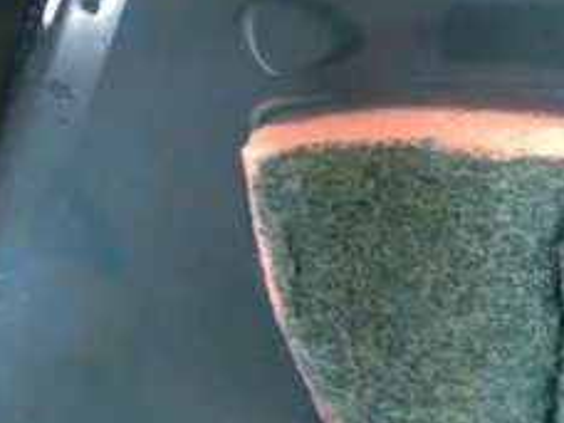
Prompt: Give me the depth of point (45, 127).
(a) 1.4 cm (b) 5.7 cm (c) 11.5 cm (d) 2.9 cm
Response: c

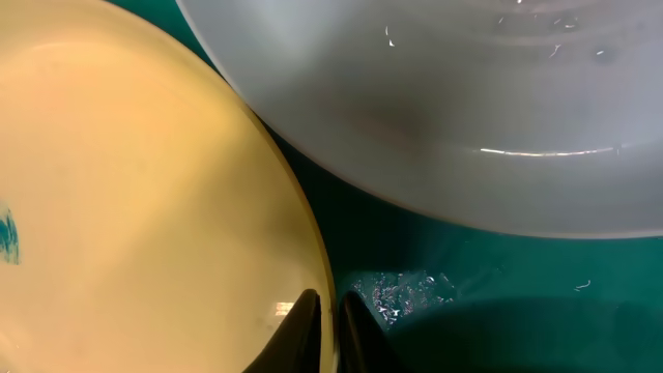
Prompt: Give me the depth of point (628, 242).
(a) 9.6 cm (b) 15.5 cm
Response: a

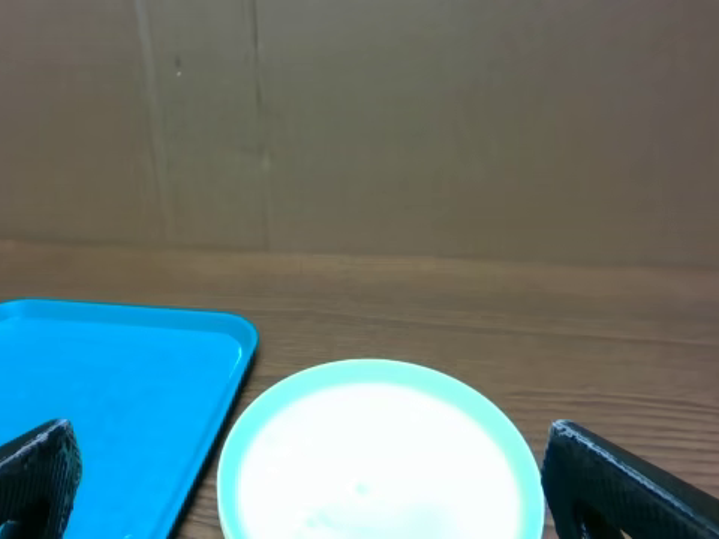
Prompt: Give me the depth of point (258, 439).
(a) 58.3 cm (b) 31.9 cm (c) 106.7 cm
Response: b

